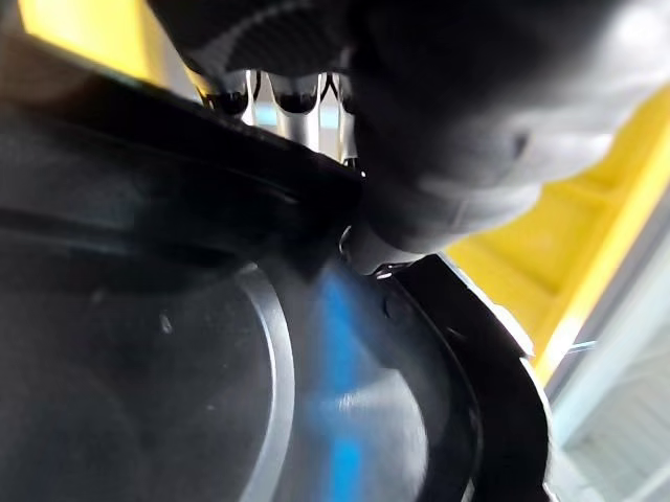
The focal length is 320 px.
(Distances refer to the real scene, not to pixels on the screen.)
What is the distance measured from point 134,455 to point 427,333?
0.120m

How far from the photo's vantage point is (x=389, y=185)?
0.204 feet

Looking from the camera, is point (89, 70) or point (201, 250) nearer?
point (89, 70)

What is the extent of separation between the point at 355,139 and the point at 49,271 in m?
0.132

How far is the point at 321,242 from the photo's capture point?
146mm

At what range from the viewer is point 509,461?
0.400 ft

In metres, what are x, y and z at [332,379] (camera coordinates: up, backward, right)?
(-0.053, -0.141, -0.005)

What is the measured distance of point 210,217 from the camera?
140 millimetres

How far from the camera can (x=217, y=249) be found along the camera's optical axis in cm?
14.3

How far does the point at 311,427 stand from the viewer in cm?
13.2

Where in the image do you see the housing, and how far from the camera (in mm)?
(209,345), 135 mm

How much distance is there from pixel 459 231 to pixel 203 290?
0.115 m

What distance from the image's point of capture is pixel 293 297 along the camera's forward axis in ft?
0.481

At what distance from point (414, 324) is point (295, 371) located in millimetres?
57

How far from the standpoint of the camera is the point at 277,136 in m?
0.114

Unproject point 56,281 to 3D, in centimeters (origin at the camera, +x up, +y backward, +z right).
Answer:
(-0.9, -12.2, -11.1)
